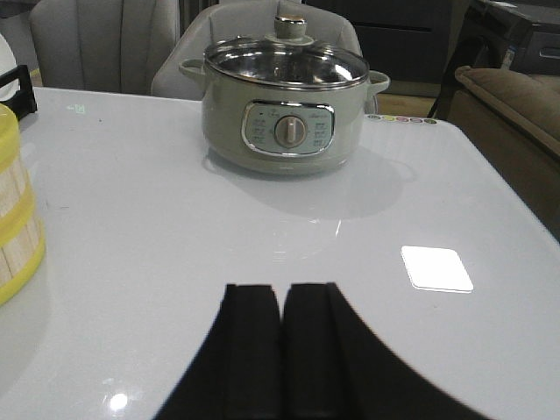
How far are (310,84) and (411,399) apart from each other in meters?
0.510

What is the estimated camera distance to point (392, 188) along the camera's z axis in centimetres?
63.7

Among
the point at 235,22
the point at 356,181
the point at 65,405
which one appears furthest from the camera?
the point at 235,22

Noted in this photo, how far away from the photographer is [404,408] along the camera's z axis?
7.1 cm

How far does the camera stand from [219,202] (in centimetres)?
56.4

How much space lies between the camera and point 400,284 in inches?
18.13

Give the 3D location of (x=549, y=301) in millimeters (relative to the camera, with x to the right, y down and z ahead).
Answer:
(285, 96, 465)

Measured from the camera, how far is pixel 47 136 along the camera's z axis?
67.8 cm

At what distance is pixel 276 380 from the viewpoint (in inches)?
3.31

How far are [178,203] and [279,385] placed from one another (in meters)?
0.488

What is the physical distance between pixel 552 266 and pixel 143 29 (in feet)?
4.026

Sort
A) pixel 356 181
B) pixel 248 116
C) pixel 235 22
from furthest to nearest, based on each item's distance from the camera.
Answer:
pixel 235 22 → pixel 356 181 → pixel 248 116

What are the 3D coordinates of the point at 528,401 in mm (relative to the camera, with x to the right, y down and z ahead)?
(204, 156, 361)

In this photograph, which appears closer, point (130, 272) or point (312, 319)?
point (312, 319)

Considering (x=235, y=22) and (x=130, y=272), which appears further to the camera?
(x=235, y=22)

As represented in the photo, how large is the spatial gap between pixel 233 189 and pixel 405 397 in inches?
20.83

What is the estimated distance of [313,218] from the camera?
550mm

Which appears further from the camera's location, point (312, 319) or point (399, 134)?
point (399, 134)

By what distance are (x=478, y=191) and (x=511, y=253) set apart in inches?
5.84

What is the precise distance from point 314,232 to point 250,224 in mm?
78

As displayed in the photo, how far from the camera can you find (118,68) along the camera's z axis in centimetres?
139.8

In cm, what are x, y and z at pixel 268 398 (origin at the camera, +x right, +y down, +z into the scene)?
(-0.2, 3.4, 7.9)

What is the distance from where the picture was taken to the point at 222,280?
43.9cm
